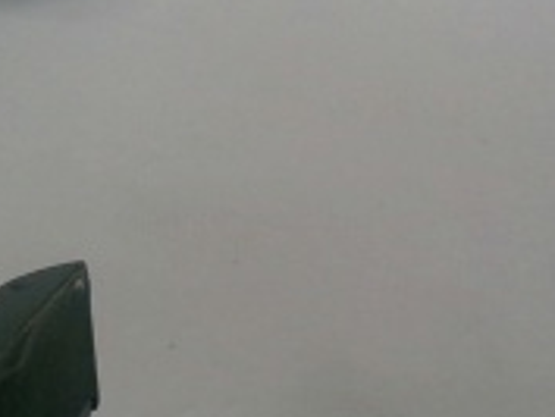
distance camera to the spot at pixel x=64, y=79: 23 cm
the spot at pixel x=83, y=48 camera distance: 24 cm
est. distance the spot at pixel x=271, y=158 to the spot at pixel x=528, y=252: 8 cm
farther object (the spot at pixel x=296, y=39 | the spot at pixel x=528, y=252): the spot at pixel x=296, y=39
